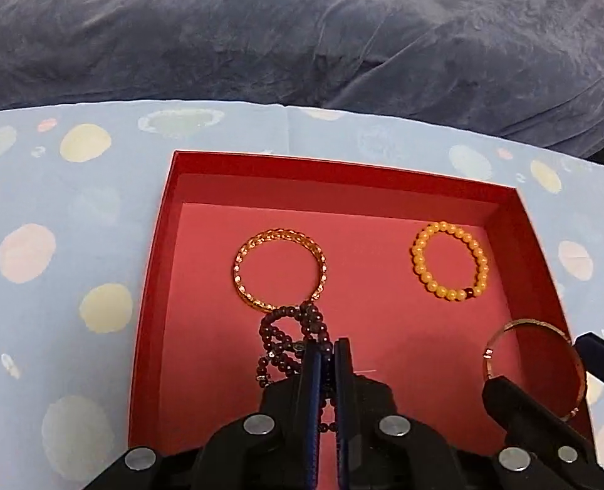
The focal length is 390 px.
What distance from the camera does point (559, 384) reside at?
0.191 meters

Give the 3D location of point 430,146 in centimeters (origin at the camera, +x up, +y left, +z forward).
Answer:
(9.4, -12.0, 34.0)

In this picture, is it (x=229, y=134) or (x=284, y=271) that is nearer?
(x=284, y=271)

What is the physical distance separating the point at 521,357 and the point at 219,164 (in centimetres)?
24.1

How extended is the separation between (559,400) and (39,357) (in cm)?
31.9

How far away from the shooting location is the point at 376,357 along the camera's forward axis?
220mm

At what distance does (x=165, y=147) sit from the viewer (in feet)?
0.936

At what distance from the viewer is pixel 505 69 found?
0.717 meters

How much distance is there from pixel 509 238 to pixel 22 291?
0.343 m

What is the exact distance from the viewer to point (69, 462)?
15.6 centimetres

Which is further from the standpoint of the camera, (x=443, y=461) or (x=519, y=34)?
(x=519, y=34)

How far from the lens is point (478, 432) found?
19.9 centimetres

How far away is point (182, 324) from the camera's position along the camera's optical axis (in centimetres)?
21.1

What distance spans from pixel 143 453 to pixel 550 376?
0.778 feet

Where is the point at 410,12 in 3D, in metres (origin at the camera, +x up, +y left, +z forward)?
(0.477, -0.214, 0.662)

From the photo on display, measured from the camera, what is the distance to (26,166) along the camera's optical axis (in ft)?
0.833

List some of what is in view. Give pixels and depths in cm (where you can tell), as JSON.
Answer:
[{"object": "gold chain cuff", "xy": [281, 275]}, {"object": "red tray", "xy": [151, 293], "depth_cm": 17.8}, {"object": "dark bead strand", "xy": [286, 336]}, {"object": "thin gold bangle", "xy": [534, 367]}, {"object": "orange bead bracelet", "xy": [450, 268]}]

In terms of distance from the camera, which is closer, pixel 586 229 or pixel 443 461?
pixel 443 461
